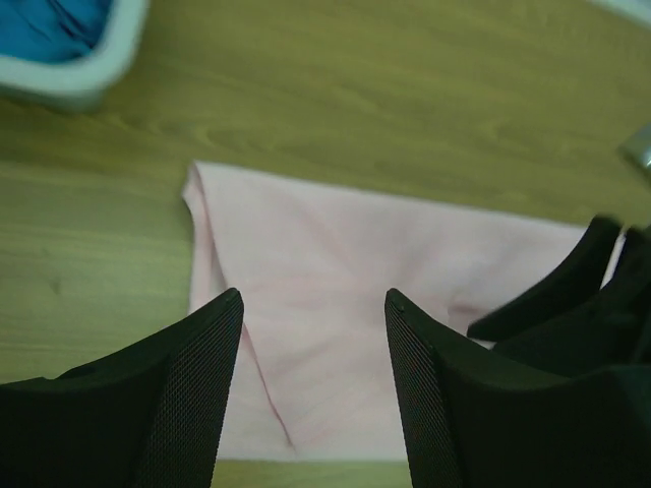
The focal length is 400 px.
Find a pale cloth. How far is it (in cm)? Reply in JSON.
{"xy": [312, 253], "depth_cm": 33.6}
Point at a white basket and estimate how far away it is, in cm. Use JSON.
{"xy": [73, 85], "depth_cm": 20.0}
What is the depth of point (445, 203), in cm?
39.4
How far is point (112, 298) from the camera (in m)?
0.281
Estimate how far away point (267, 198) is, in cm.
33.0
